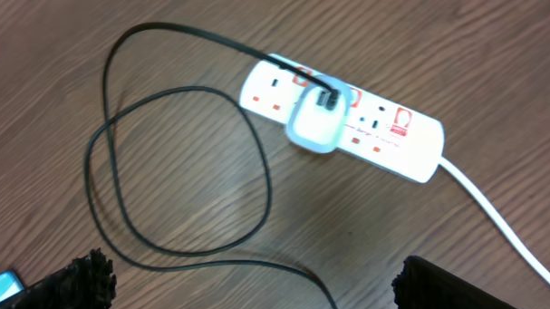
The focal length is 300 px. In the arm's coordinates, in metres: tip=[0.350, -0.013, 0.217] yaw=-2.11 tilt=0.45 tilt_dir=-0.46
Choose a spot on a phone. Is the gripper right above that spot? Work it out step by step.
Phone: at (5, 285)
Where the gripper would land: (268, 197)
Offset right in the image ≈ -0.294 m
Offset up in the image ≈ -0.103 m
Image right, in the arm's axes = (cos(yaw), sin(yaw)) = (cos(-2.11), sin(-2.11)) = (-0.513, -0.858)
Image up, in the arm's axes = (-sin(yaw), cos(yaw)) = (0.858, -0.513)
Move = offset right · image right + offset up · image up = -0.294 · (-0.513, -0.858) + (-0.103) · (0.858, -0.513) = (0.062, 0.305) m
Target = tip + move = (0.350, -0.013) + (0.062, 0.305) = (0.412, 0.292) m
Length of the move = √(0.062² + 0.305²) = 0.311 m
Lined up (within 0.02 m)? 0.311 ≥ 0.02, so no
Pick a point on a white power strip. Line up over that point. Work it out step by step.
White power strip: at (392, 136)
Where the gripper would land: (268, 197)
Offset right in the image ≈ 0.121 m
Offset up in the image ≈ 0.064 m
Image right, in the arm's axes = (cos(yaw), sin(yaw)) = (cos(-2.11), sin(-2.11)) = (-0.513, -0.858)
Image up, in the arm's axes = (-sin(yaw), cos(yaw)) = (0.858, -0.513)
Move = offset right · image right + offset up · image up = 0.121 · (-0.513, -0.858) + 0.064 · (0.858, -0.513) = (-0.007, -0.137) m
Target = tip + move = (0.350, -0.013) + (-0.007, -0.137) = (0.343, -0.150) m
Length of the move = √((-0.007)² + (-0.137)²) = 0.137 m
Lined up before moving (within 0.02 m)? 0.137 ≥ 0.02, so no
